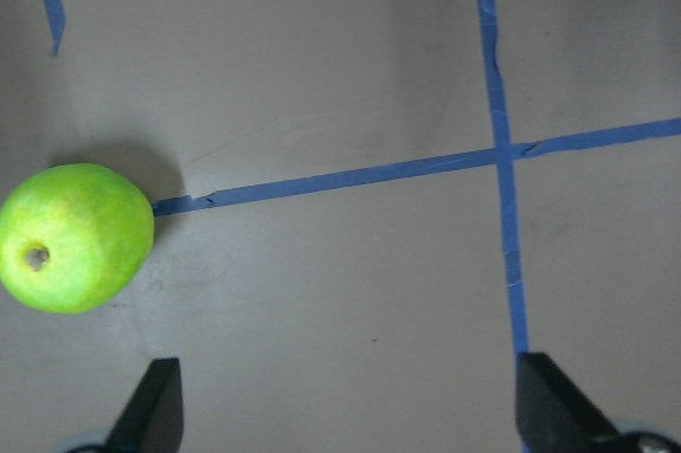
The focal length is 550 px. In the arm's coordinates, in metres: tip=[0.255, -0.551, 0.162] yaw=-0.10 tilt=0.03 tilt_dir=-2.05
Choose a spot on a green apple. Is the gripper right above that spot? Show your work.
Green apple: at (71, 235)
Where the gripper would land: (328, 223)
Gap right in the image ~ -0.127 m
Gap up in the image ~ 0.013 m (as if seen from straight overhead; perspective puts the point's pixel below the landing spot)
Image right, in the arm's axes = (cos(yaw), sin(yaw)) = (cos(-0.10), sin(-0.10)) = (0.995, -0.100)
Image up, in the arm's axes = (-sin(yaw), cos(yaw)) = (0.100, 0.995)
Move = gap right * image right + gap up * image up = -0.127 * (0.995, -0.100) + 0.013 * (0.100, 0.995) = (-0.125, 0.026) m
New position = tip + move = (0.255, -0.551) + (-0.125, 0.026) = (0.130, -0.525) m
Length of the move = sqrt((-0.125)**2 + 0.026**2) = 0.128 m
Lined up (within 0.02 m)? 0.128 >= 0.02, so no
